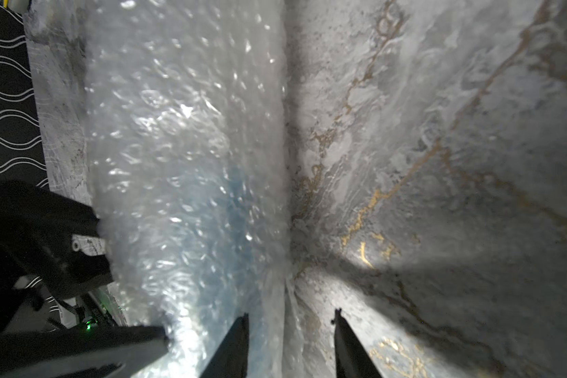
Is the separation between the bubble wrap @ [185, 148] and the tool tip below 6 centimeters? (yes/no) No
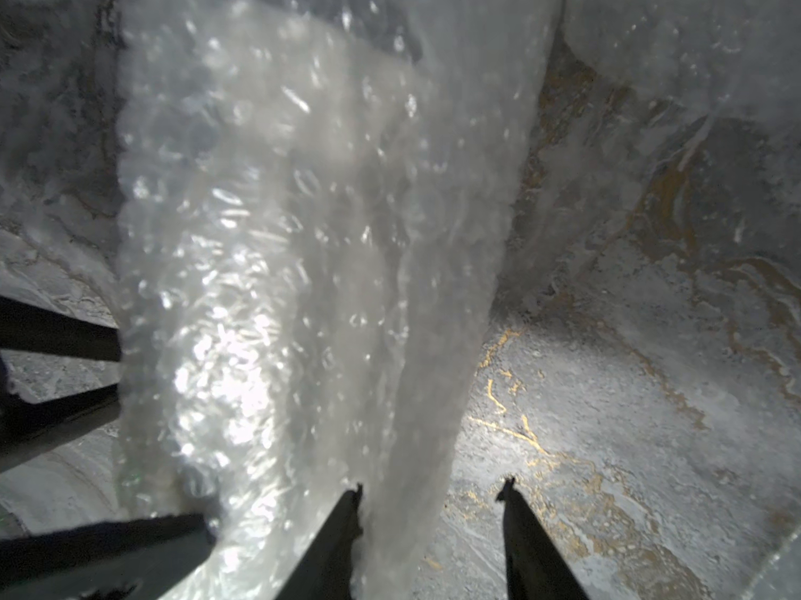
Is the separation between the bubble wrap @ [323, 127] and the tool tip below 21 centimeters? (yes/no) Yes
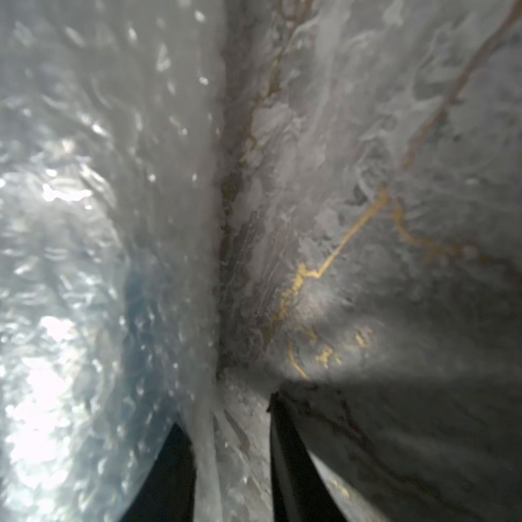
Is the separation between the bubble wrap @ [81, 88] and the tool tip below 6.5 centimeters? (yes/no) No
